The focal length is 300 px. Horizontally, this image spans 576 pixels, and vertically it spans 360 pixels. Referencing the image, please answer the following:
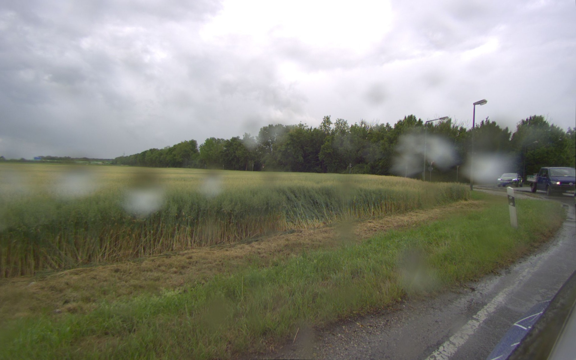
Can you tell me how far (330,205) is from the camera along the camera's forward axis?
34.0 feet

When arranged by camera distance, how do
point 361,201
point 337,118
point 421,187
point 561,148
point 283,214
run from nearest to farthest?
1. point 283,214
2. point 361,201
3. point 421,187
4. point 561,148
5. point 337,118

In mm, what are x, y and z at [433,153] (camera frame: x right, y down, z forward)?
(25970, -3823, 51677)

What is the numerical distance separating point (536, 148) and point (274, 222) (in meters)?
52.9

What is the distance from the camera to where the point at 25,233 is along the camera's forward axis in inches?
186

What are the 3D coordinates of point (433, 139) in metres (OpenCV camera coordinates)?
(27.28, -6.51, 54.27)

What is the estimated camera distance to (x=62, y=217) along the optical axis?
16.5 feet

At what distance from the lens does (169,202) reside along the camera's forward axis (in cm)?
654

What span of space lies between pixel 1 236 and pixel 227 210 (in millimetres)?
3662

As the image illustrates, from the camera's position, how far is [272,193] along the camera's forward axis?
8.46 m

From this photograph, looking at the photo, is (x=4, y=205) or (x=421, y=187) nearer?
(x=4, y=205)

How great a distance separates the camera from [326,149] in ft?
221

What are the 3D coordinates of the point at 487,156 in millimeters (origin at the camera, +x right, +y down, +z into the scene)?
(32537, -3141, 47585)

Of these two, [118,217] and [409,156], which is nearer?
[118,217]

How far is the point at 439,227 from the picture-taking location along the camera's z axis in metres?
7.67

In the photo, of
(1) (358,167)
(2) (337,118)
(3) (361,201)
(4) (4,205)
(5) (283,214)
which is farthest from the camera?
(2) (337,118)

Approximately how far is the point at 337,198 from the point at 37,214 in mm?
8442

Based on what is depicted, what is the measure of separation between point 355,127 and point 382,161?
1187 centimetres

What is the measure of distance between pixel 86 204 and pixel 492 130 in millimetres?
57451

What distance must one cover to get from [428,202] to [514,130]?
47.7m

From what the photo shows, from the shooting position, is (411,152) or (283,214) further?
(411,152)

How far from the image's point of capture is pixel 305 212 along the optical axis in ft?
31.1

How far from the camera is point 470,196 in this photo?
16.2 metres
